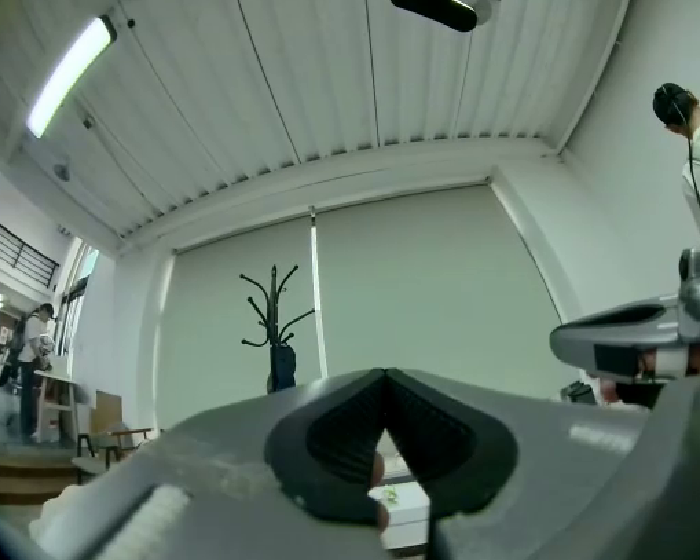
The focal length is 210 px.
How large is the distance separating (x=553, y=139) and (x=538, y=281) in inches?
65.41

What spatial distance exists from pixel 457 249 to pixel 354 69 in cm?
149.5

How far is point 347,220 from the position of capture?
171.8cm

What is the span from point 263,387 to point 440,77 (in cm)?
254.2

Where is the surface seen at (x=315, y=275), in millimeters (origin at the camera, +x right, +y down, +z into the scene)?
(-262, -29, 1582)

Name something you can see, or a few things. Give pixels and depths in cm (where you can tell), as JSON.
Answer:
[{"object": "coat stand", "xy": [274, 321], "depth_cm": 94.3}, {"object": "ceiling strip light", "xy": [72, 74]}]

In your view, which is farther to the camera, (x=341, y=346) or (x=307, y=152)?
(x=307, y=152)

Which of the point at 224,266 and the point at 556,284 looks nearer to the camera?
the point at 556,284

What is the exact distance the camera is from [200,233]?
6.230ft

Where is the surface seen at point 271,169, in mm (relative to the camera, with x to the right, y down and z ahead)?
(-730, -976, 1693)

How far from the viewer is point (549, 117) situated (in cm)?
113.2

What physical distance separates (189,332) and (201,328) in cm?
16.0

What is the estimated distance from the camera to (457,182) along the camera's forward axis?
160.7cm

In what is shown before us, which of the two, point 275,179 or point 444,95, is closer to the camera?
point 444,95

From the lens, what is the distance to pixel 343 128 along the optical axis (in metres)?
1.404

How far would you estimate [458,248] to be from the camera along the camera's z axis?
4.742 ft

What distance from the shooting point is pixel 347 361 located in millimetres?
1317

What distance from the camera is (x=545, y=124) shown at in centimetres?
121.2
